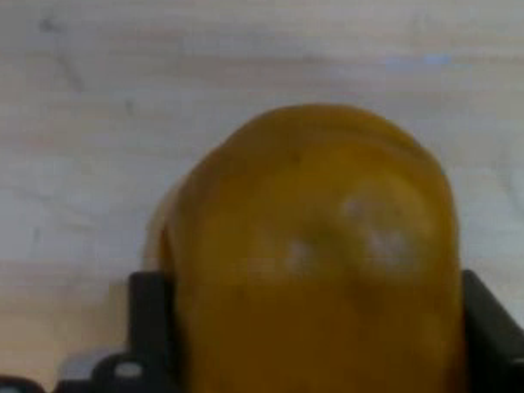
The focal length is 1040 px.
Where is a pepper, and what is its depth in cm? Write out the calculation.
Pixel: (310, 234)
Edges: (175, 315), (461, 288)
Apparent span = sqrt((461 - 175)^2 + (315 - 288)^2) = 287 px
Actual span: about 4.5 cm
Depth = focal length * actual span / apparent span = 1040 * 4.5 / 287 = 16.3 cm
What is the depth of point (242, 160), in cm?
17.3
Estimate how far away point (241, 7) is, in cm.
24.7
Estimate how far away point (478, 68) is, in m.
0.240
